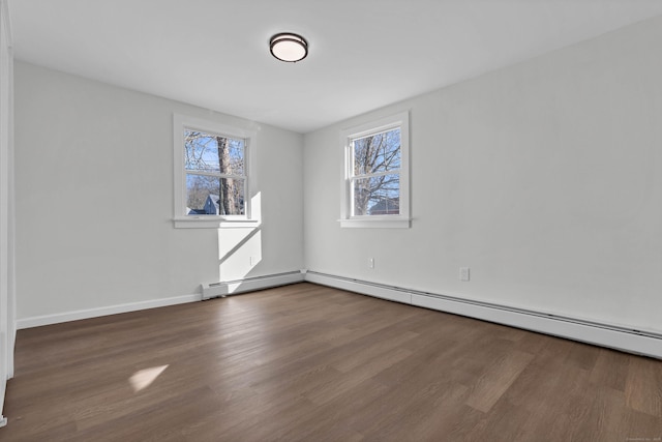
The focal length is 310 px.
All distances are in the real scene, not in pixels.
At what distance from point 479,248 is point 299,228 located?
277 centimetres

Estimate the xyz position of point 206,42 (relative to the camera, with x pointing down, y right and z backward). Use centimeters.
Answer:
(-144, -101, -248)

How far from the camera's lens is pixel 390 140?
3.95 m

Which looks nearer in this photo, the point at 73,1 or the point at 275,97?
the point at 73,1

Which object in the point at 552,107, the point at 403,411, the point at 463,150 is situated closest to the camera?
the point at 403,411

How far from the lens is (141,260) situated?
3361 mm

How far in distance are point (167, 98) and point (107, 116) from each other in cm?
66

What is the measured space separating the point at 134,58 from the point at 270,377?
2.87 m

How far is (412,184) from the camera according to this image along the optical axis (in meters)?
3.60

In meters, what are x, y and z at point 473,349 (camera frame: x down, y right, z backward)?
(0.94, 1.04, -2.24)

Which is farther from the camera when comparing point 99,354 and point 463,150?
point 463,150

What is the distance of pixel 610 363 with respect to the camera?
6.60ft

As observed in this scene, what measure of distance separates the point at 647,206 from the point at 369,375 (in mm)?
2301

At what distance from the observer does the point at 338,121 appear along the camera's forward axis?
14.6 feet

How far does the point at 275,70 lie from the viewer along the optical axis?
295 cm

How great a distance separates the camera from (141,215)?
3369 mm

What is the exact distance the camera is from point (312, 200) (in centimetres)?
489

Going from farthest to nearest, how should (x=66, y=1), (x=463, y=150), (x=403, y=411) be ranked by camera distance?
1. (x=463, y=150)
2. (x=66, y=1)
3. (x=403, y=411)

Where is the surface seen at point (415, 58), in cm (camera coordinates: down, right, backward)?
(-144, 75, -272)

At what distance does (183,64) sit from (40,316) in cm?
266

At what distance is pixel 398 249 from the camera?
3729 millimetres

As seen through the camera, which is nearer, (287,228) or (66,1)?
(66,1)

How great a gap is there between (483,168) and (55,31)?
378 centimetres
